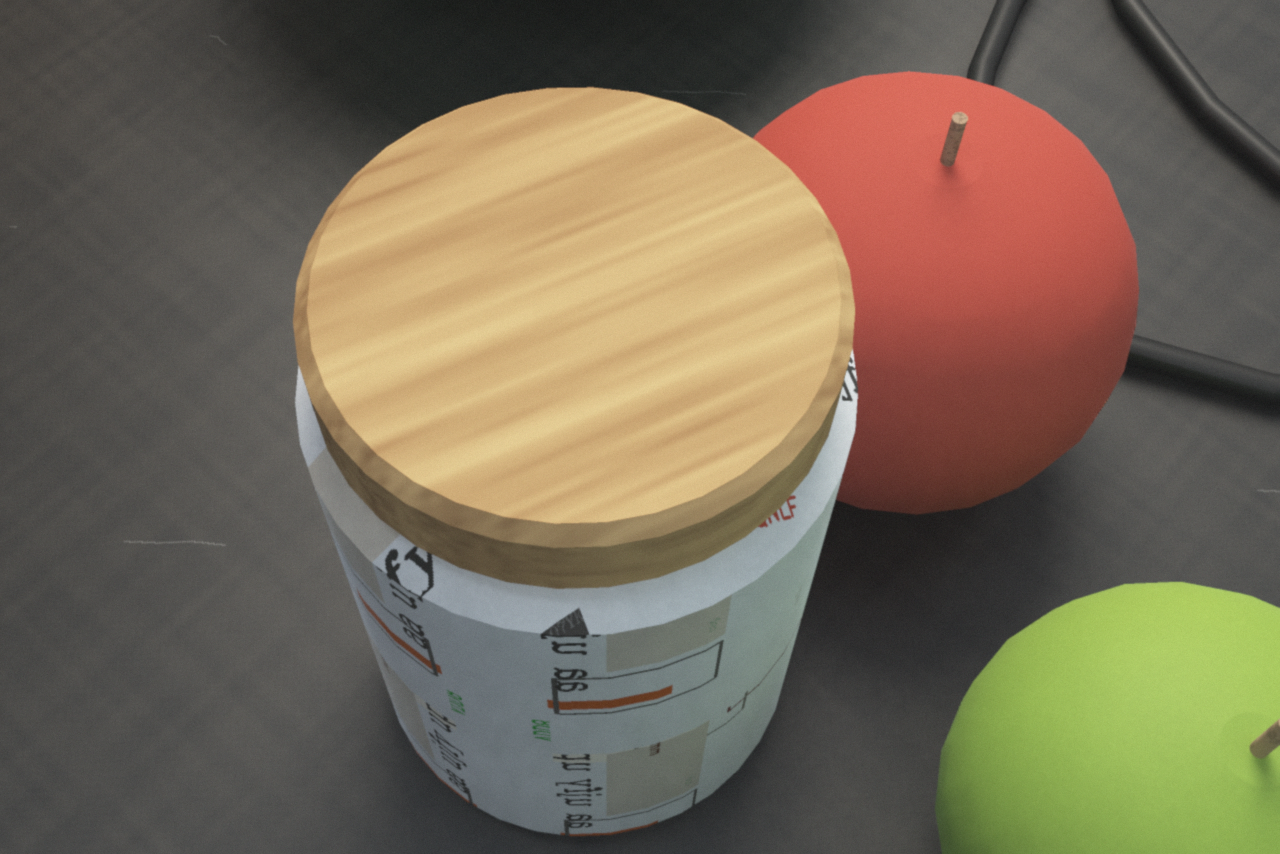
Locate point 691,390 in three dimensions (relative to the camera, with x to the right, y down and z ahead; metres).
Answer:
(0.006, -0.004, 0.172)

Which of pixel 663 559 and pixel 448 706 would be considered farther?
pixel 448 706

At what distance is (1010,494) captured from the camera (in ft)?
0.97

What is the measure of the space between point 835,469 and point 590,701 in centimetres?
4.5

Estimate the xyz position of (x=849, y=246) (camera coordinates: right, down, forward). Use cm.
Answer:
(3.4, -2.9, 23.9)

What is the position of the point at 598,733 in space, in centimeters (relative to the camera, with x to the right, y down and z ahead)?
(-0.6, 4.3, 20.9)

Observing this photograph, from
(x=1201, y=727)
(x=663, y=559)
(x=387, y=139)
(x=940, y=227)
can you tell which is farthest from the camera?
(x=387, y=139)

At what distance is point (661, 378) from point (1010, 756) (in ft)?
0.28

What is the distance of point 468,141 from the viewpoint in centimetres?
19.0

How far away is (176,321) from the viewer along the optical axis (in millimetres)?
314

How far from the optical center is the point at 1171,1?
368mm

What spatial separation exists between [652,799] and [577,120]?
0.11 metres

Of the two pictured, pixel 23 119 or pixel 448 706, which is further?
pixel 23 119

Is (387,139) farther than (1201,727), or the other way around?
(387,139)

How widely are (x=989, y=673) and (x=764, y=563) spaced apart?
6.6 centimetres

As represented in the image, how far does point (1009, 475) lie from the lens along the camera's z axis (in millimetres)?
256

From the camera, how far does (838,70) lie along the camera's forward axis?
0.35 m

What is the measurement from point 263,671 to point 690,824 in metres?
0.08

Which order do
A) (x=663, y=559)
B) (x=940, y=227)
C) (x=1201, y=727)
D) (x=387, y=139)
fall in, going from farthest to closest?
(x=387, y=139)
(x=940, y=227)
(x=1201, y=727)
(x=663, y=559)

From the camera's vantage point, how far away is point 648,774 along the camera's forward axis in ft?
0.75

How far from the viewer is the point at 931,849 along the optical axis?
0.26m

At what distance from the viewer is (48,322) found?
313 millimetres
